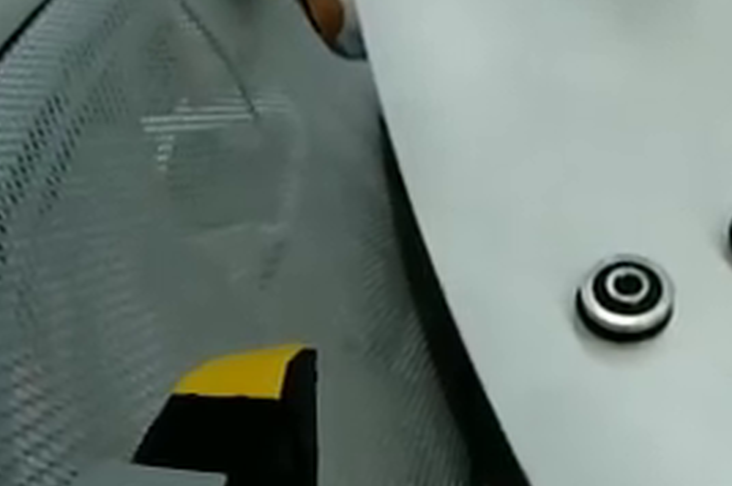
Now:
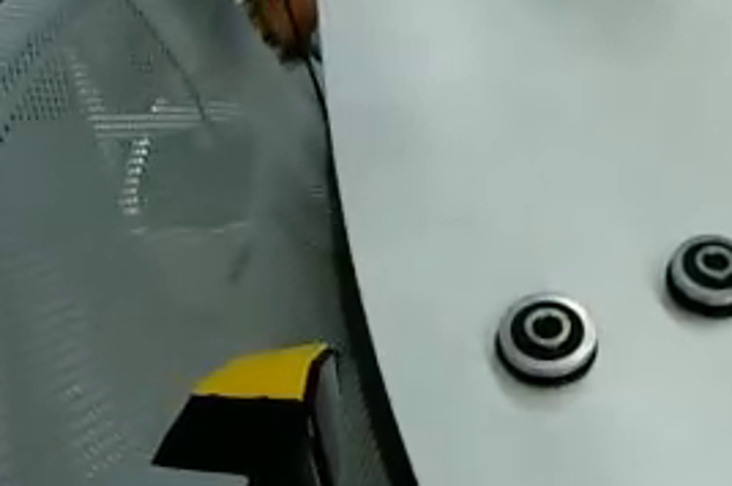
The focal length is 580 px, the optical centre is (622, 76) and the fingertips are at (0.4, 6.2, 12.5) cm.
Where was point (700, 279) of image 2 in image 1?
out of view
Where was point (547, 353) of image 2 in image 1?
[628, 309]
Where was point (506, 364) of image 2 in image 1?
[588, 322]
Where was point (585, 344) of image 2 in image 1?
[662, 300]
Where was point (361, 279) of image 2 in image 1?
[431, 253]
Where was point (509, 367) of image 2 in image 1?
[591, 324]
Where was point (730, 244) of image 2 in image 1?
out of view
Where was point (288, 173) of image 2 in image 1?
[334, 163]
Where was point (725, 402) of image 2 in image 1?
out of view
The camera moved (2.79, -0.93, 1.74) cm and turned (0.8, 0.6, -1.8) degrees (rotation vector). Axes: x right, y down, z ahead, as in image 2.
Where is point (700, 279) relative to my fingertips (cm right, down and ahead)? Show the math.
In image 1: out of view, so can't triangulate
Depth by eye ≈ 25.8 cm
Right of the camera ≈ 3.7 cm
Down from the camera ≈ 9.5 cm
From the fingertips = (right, down, depth) − fingertips = (3.7, 9.5, 25.8) − (0.4, 6.2, 12.5) = (3.3, 3.3, 13.3) cm
Is that point where the fingertips would close? no
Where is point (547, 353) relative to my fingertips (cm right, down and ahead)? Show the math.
In image 1: (628, 309)
Lens distortion: too large to triangulate
Depth by eye ≈ 21.8 cm
Right of the camera ≈ -3.1 cm
Down from the camera ≈ 11.4 cm
From the fingertips = (right, down, depth) − fingertips = (-3.1, 11.4, 21.8) − (0.4, 6.2, 12.5) = (-3.5, 5.2, 9.3) cm
Is that point where the fingertips would close? no
